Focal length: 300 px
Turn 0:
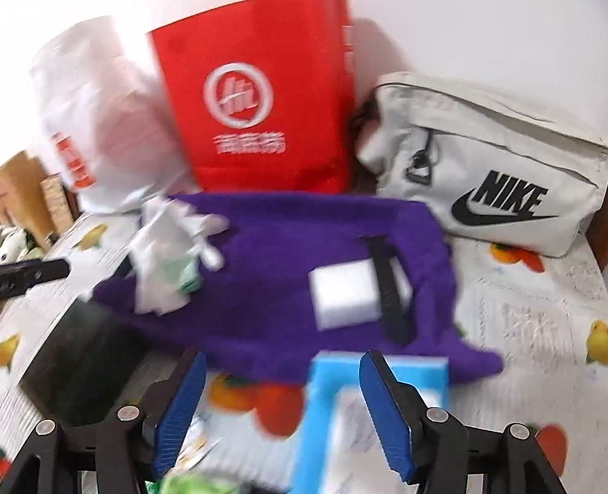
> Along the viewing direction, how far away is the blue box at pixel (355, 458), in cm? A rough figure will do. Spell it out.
thirteen centimetres
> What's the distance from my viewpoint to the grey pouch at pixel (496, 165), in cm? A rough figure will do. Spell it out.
twenty-seven centimetres
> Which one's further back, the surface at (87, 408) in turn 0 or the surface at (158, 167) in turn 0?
the surface at (158, 167) in turn 0
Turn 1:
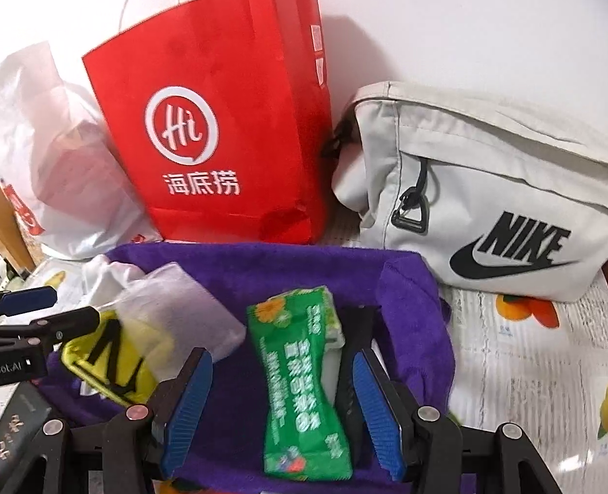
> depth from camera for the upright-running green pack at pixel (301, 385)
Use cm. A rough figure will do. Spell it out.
seventeen centimetres
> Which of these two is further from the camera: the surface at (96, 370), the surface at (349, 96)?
the surface at (349, 96)
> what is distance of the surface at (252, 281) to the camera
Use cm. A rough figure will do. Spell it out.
thirty centimetres
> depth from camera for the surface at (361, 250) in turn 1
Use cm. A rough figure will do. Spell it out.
twenty-seven centimetres
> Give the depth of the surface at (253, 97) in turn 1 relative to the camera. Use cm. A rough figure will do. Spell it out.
twenty-two centimetres
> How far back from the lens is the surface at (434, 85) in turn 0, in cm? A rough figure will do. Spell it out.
twenty-seven centimetres
